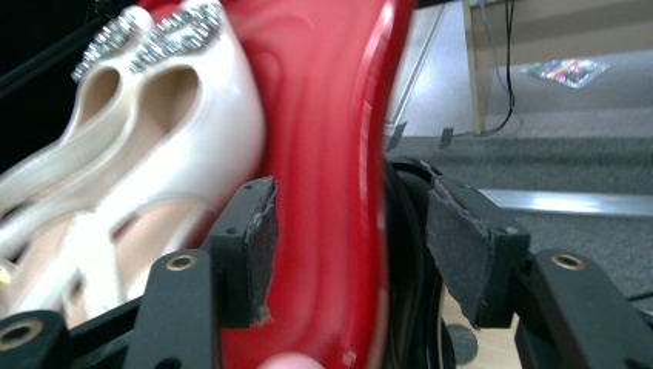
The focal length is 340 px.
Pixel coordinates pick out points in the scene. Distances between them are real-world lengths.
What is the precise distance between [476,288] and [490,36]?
1596 mm

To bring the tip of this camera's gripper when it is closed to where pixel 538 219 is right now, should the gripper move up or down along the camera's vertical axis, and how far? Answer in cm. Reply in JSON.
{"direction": "down", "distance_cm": 13.6}

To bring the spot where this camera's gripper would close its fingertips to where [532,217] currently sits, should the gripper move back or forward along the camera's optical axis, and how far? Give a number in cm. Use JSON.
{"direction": "forward", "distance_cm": 125.4}

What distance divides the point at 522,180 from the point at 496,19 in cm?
71.1

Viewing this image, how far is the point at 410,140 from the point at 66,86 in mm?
1616

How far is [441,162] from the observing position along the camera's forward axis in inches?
70.36

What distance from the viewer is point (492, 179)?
1.596 meters

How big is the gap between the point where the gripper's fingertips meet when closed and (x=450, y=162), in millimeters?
1777

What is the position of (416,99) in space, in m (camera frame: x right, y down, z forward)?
(0.588, -0.551, 2.164)

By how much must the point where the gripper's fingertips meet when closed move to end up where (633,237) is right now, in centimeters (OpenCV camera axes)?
(107.5, 18.2, 105.7)

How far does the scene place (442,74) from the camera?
2233 millimetres

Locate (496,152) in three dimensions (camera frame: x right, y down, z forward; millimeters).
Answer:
(866, -158, 1689)

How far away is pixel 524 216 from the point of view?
4.536 feet

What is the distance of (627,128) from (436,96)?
951 millimetres

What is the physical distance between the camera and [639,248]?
1.137 m

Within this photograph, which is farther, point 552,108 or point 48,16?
point 552,108

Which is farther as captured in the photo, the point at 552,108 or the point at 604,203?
the point at 552,108

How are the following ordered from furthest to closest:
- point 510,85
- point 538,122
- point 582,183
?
1. point 510,85
2. point 538,122
3. point 582,183

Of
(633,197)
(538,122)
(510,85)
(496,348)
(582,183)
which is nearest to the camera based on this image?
(496,348)

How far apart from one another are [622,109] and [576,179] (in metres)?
0.481

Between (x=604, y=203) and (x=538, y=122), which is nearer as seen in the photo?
(x=604, y=203)

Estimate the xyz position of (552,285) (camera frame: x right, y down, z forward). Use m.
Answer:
(0.041, 0.019, 0.061)

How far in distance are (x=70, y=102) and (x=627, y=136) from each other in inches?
86.76

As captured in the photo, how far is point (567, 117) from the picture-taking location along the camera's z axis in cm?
167.3

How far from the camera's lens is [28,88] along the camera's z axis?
0.983 m

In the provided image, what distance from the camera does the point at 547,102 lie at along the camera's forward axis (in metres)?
1.789

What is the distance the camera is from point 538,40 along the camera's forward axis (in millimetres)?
1361
